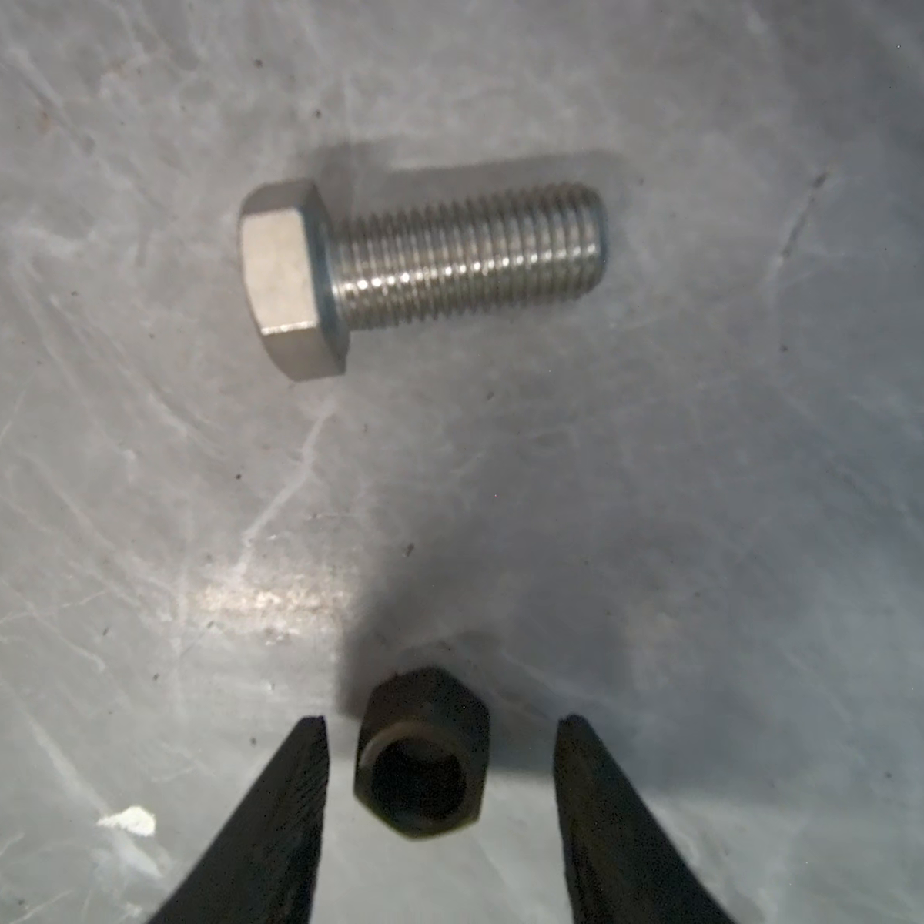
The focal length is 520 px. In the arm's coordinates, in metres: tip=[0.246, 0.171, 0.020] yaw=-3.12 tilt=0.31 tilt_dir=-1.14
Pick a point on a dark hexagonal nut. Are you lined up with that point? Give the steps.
Dark hexagonal nut: at (423, 729)
Where the gripper would land: (435, 743)
Offset right in the picture ≈ -0.002 m
Offset up in the picture ≈ 0.007 m
Picture right, in the arm's axes = (cos(yaw), sin(yaw)) = (cos(-3.12), sin(-3.12)) = (-1.000, -0.022)
Picture up, in the arm's axes = (-sin(yaw), cos(yaw)) = (0.022, -1.000)
Move = offset right × picture right + offset up × picture up = -0.002 × (-1.000, -0.022) + 0.007 × (0.022, -1.000) = (0.002, -0.007) m
Goal = tip + move = (0.246, 0.171) + (0.002, -0.007) = (0.248, 0.164) m
Distance to move = √(0.002² + (-0.007)²) = 0.007 m
Lined up (within 0.02 m)? 0.007 < 0.02, so yes
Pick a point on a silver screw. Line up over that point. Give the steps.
Silver screw: at (511, 248)
Where the gripper would land: (435, 743)
Offset right in the picture ≈ 0.011 m
Offset up in the picture ≈ 0.080 m
Picture right, in the arm's axes = (cos(yaw), sin(yaw)) = (cos(-3.12), sin(-3.12)) = (-1.000, -0.022)
Picture up, in the arm's axes = (-sin(yaw), cos(yaw)) = (0.022, -1.000)
Move = offset right × picture right + offset up × picture up = 0.011 × (-1.000, -0.022) + 0.080 × (0.022, -1.000) = (-0.009, -0.080) m
Goal = tip + move = (0.246, 0.171) + (-0.009, -0.080) = (0.237, 0.091) m
Distance to move = √((-0.009)² + (-0.080)²) = 0.081 m
Lined up to begin with (within 0.02 m)? 0.081 ≥ 0.02, so no
